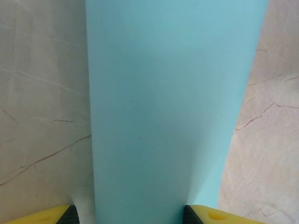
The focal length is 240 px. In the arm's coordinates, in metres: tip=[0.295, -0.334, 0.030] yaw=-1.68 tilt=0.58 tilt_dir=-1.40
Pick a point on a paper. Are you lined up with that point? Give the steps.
Paper: pixel (166, 103)
Going straight down, the gripper lands at: (124, 212)
Error right in the picture ≈ 0.019 m
Error up in the picture ≈ 0.042 m
Picture right, in the arm's axes = (cos(yaw), sin(yaw)) = (cos(-1.68), sin(-1.68)) = (-0.109, -0.994)
Picture up, in the arm's axes = (-sin(yaw), cos(yaw)) = (0.994, -0.109)
Move = error right · picture right + error up · picture up = 0.019 · (-0.109, -0.994) + 0.042 · (0.994, -0.109) = (0.040, -0.023) m
Goal = tip + move = (0.295, -0.334) + (0.040, -0.023) = (0.335, -0.357) m
Length of the move = √(0.040² + (-0.023)²) = 0.046 m
Lined up (within 0.02 m)? 0.046 ≥ 0.02, so no
